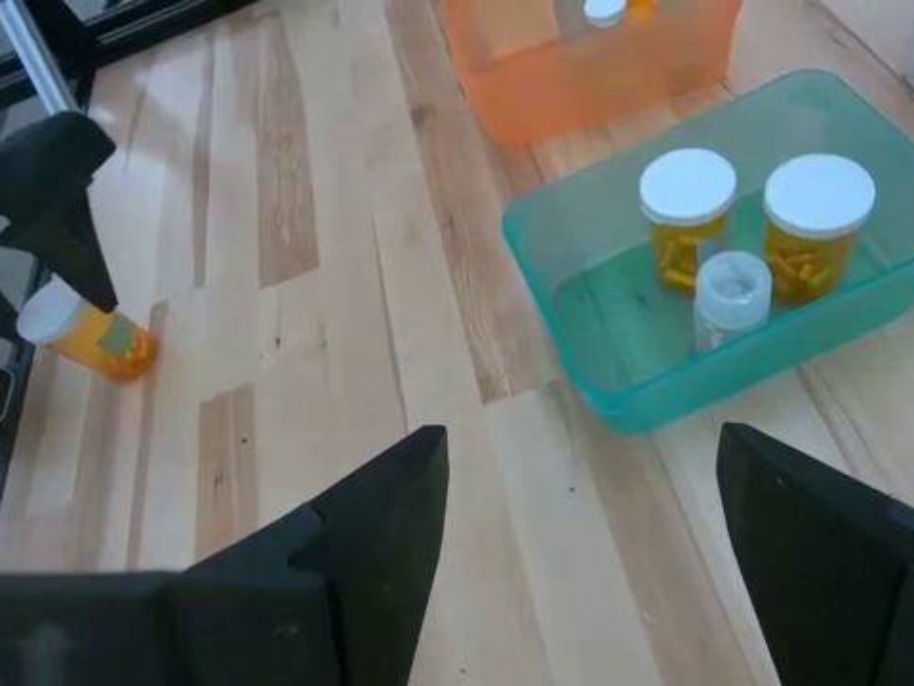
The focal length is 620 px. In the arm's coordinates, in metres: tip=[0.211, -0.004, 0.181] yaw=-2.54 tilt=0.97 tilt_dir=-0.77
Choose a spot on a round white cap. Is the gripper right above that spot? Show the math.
Round white cap: pixel (734, 282)
Where the gripper would land: (669, 631)
Error right in the image ≈ 0.050 m
Error up in the image ≈ 0.133 m
Image right, in the arm's axes = (cos(yaw), sin(yaw)) = (cos(-2.54), sin(-2.54)) = (-0.824, -0.566)
Image up, in the arm's axes = (-sin(yaw), cos(yaw)) = (0.566, -0.824)
Move = error right · image right + error up · image up = 0.050 · (-0.824, -0.566) + 0.133 · (0.566, -0.824) = (0.034, -0.138) m
Goal = tip + move = (0.211, -0.004) + (0.034, -0.138) = (0.245, -0.142) m
Length of the move = √(0.034² + (-0.138)²) = 0.142 m
Lined up (within 0.02 m)? 0.142 ≥ 0.02, so no
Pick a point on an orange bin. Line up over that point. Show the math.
Orange bin: pixel (556, 75)
Where the gripper would land: (669, 631)
Error right in the image ≈ -0.025 m
Error up in the image ≈ 0.315 m
Image right, in the arm's axes = (cos(yaw), sin(yaw)) = (cos(-2.54), sin(-2.54)) = (-0.824, -0.566)
Image up, in the arm's axes = (-sin(yaw), cos(yaw)) = (0.566, -0.824)
Move = error right · image right + error up · image up = -0.025 · (-0.824, -0.566) + 0.315 · (0.566, -0.824) = (0.199, -0.245) m
Goal = tip + move = (0.211, -0.004) + (0.199, -0.245) = (0.410, -0.249) m
Length of the move = √(0.199² + (-0.245)²) = 0.316 m
Lined up to begin with (within 0.02 m)? 0.316 ≥ 0.02, so no
